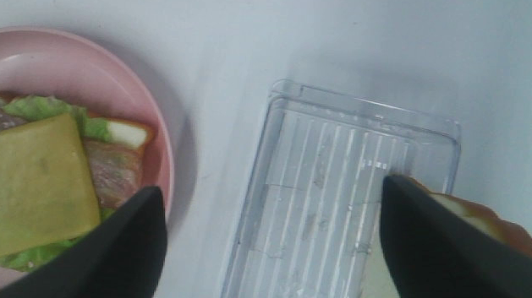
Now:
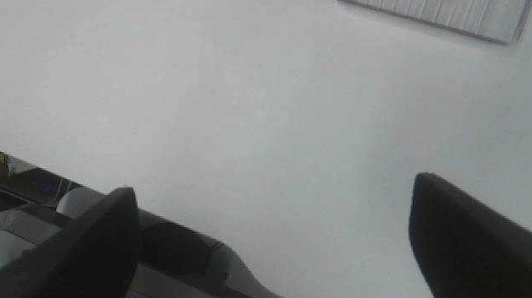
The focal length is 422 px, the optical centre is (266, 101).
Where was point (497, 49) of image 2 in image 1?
out of view
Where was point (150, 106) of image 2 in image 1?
out of view
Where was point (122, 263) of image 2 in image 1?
on the gripper
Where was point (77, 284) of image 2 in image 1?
on the gripper
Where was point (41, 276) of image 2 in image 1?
on the gripper
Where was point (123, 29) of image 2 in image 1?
out of view
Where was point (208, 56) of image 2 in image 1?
out of view
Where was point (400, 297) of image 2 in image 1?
out of view
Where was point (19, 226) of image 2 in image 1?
out of view
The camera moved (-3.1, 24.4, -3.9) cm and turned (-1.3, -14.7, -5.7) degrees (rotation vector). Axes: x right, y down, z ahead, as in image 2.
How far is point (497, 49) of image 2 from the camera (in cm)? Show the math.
In image 1: out of view, so can't triangulate
Estimated depth ≈ 33.7 cm
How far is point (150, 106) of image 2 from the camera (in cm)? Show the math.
In image 1: out of view, so can't triangulate
Estimated depth ≈ 39.6 cm
